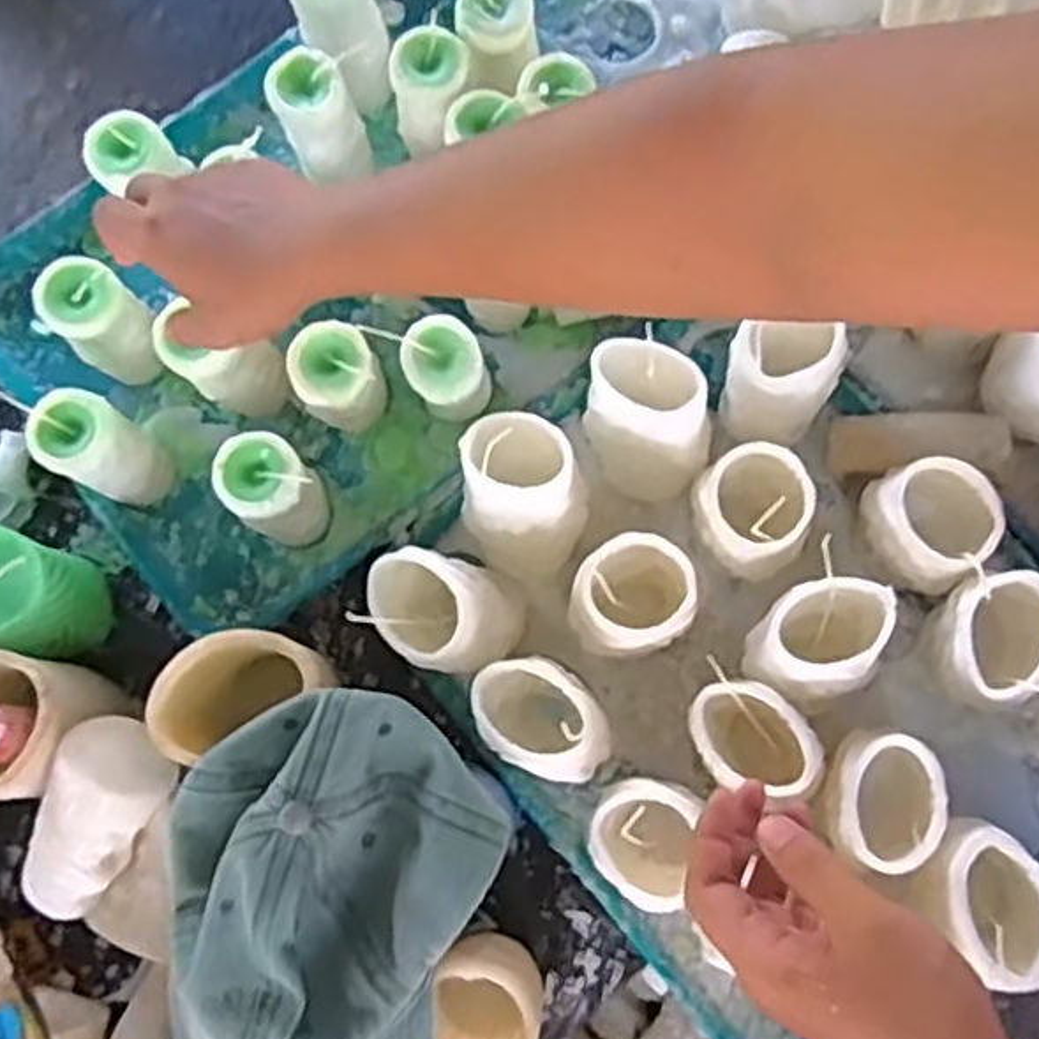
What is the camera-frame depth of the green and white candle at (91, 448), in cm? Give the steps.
Opposite edges: (28, 412), (175, 483)
True size parallel to the image plane ≈ 10.4 cm
Size in pixels = √((175 - 28)² + (483 - 412)²) = 163 px
Focal length ≈ 1060 px
Distance = focal length × true size / size in pixels = 1060 × 10.4 / 163 = 67.6 cm
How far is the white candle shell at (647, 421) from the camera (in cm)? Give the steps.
Opposite edges: (646, 339), (646, 503)
True size parallel to the image plane ≈ 10.3 cm
Size in pixels = 503 - 339 = 164 px
Distance = focal length × true size / size in pixels = 1060 × 10.3 / 164 = 66.6 cm
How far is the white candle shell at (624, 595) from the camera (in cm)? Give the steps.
Opposite edges: (569, 595), (699, 595)
True size parallel to the image plane ≈ 7.9 cm
Size in pixels = 699 - 569 = 130 px
Distance = focal length × true size / size in pixels = 1060 × 7.9 / 130 = 64.4 cm
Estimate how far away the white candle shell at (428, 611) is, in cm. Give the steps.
Opposite edges: (366, 581), (520, 642)
True size parallel to the image plane ≈ 10.1 cm
Size in pixels = √((520 - 366)² + (642 - 581)²) = 166 px
Distance = focal length × true size / size in pixels = 1060 × 10.1 / 166 = 64.5 cm
